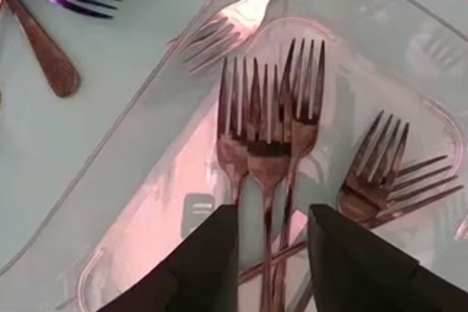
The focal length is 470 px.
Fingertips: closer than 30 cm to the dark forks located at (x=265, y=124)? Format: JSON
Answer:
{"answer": true}
